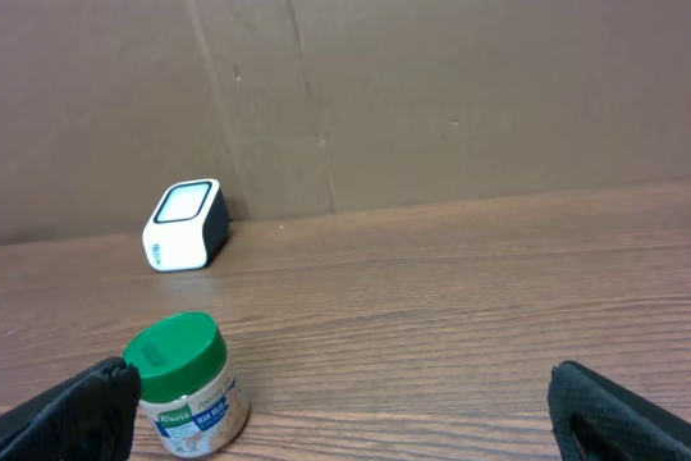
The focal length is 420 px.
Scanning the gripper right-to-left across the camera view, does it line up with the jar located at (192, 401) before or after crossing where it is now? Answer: after
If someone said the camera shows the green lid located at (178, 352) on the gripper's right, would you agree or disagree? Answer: disagree
